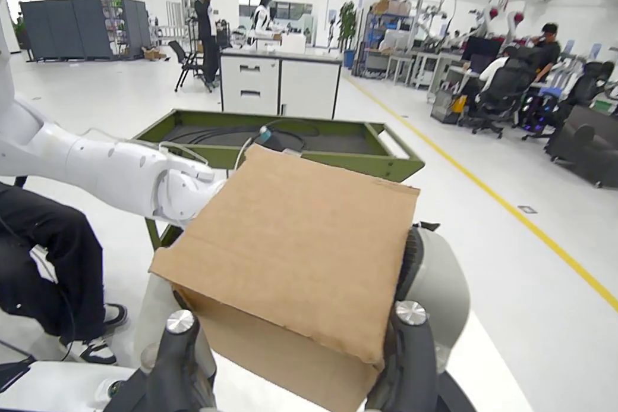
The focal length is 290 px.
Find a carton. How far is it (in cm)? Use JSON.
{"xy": [286, 268], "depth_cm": 9.7}
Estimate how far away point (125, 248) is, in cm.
154.3
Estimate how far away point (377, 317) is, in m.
0.087
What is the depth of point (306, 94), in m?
1.751
